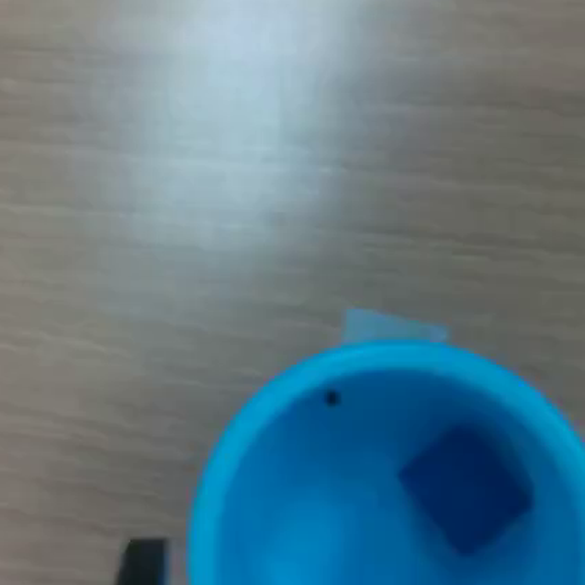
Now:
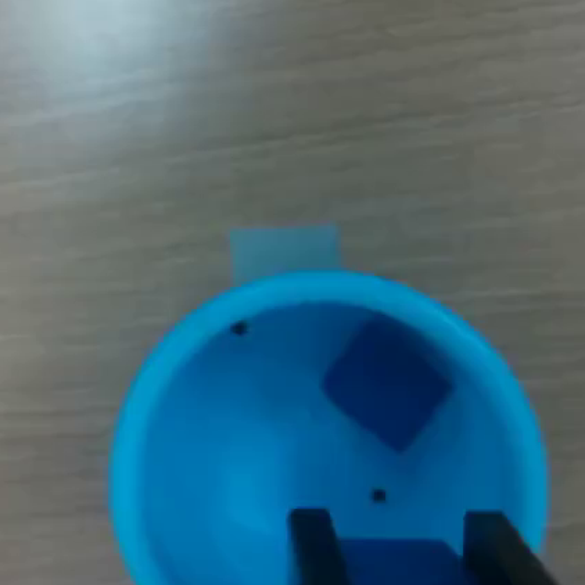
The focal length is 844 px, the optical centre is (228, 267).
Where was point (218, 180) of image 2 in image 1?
[345, 258]
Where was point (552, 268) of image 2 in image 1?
out of view
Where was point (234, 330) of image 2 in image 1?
[327, 397]
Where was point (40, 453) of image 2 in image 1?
[113, 469]
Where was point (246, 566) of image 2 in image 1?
out of view
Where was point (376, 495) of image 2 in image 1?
out of view
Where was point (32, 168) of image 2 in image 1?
[182, 206]
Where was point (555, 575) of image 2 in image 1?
out of view
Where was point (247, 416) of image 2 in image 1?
[318, 485]
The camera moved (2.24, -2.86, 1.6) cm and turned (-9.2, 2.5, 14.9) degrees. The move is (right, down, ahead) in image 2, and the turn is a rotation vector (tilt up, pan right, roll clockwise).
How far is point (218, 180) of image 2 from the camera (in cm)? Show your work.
Match in image 1: (345, 258)
Lens distortion: small
Corrected for the turn = (345, 258) rotated by (9.2, -2.5, -14.9) degrees = (286, 97)
Parallax in y = 97 − 180 = -83 px
Pixels from centre = 97 − 267 = -170 px
Depth = (focal length × move down − pixels from centre × move ahead) / parallax = (844 × (-2.86) − (-170) × 1.6) / (-83) = (-2413.84 − (-272)) / (-83) = -2141.84 / (-83) = 25.8 cm
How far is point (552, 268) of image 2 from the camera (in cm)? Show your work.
Match in image 1: out of view, so can't triangulate
Estimated depth ≈ 26.0 cm
